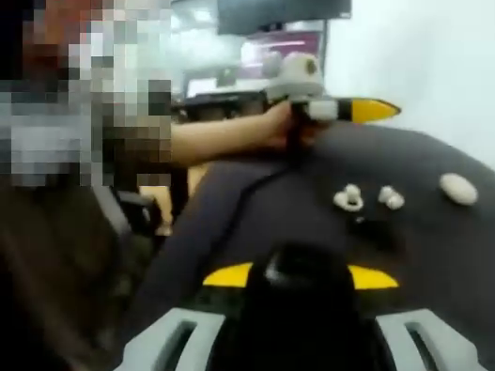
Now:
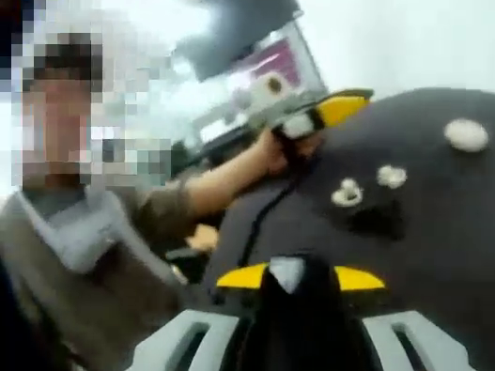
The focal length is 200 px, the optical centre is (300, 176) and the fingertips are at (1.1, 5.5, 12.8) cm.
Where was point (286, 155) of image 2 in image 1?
[287, 136]
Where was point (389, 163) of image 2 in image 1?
[391, 185]
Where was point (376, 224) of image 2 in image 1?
[375, 235]
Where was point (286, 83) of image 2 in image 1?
[318, 69]
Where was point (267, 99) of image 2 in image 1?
[298, 75]
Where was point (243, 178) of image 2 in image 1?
[230, 144]
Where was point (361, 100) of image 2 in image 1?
[390, 112]
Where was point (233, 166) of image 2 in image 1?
[222, 128]
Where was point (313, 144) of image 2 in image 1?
[315, 137]
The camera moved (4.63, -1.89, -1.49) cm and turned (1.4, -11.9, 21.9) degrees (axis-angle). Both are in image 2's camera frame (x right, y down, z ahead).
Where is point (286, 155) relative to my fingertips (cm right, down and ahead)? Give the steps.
In image 1: (287, 136)
Lens distortion: small
With the camera's turn undone = (287, 136) rotated by (-1.4, 11.9, -21.9) degrees = (315, 141)
Parallax in x = 315 - 286 = 29 px
Pixels from centre = 315 - 300 = 15 px
Depth = (focal length * move right - pixels from centre * move ahead) / parallax = (200 * 4.63 - 15 * (-1.49)) / 29 = (926 - (-22.35)) / 29 = 948.35 / 29 = 32.7 cm
Right of the camera = (x - centre x) * depth / focal length = (286 - 300) * 32.7 / 200 = -2.3 cm
Down from the camera = (y - centre y) * depth / focal length = (155 - 176) * 32.7 / 200 = -3.4 cm
Offset = (right, down, depth) - fingertips = (-2.3, -3.4, 32.7) - (1.1, 5.5, 12.8) = (-3.4, -8.9, 19.9) cm
Would closing now pinch that exact spot? no
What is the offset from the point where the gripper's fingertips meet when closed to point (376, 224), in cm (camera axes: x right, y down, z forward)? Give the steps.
In image 1: (375, 235)
Lens distortion: small
With the camera's turn undone = (375, 235) rotated by (-1.4, 11.9, -21.9) degrees = (448, 203)
Parallax in x = 448 - 376 = 72 px
Pixels from centre = 448 - 300 = 148 px
Depth = (focal length * move right - pixels from centre * move ahead) / parallax = (200 * 4.63 - 148 * (-1.49)) / 72 = (926 - (-220.52)) / 72 = 1146.52 / 72 = 15.9 cm
Right of the camera ≈ 6.5 cm
Down from the camera ≈ 4.1 cm
Offset = (right, down, depth) - fingertips = (6.5, 4.1, 15.9) - (1.1, 5.5, 12.8) = (5.4, -1.4, 3.1) cm
Would closing now pinch that exact spot? no
